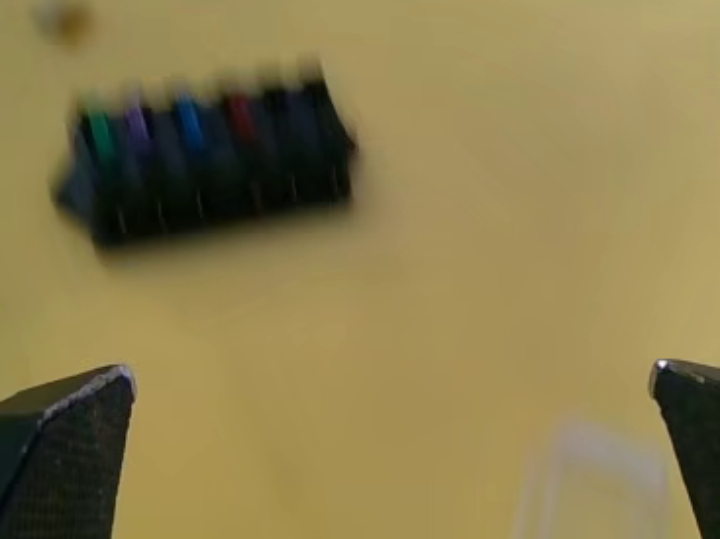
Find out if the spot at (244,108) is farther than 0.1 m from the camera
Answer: Yep.
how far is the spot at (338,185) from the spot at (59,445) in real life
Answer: 0.198 m
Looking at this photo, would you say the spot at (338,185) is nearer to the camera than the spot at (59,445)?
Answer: Nope.
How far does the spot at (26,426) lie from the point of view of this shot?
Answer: 0.070 m.
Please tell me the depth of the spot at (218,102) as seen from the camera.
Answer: 0.255 m from the camera.
